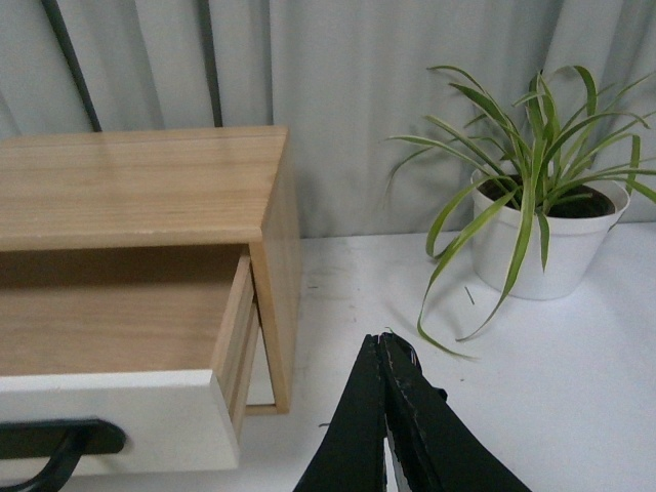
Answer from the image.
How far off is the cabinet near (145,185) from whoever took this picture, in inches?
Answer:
13.7
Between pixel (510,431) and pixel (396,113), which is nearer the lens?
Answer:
pixel (510,431)
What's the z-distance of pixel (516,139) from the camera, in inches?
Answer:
19.2
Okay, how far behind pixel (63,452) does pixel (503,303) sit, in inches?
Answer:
12.5
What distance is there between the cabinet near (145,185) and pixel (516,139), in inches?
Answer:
16.3
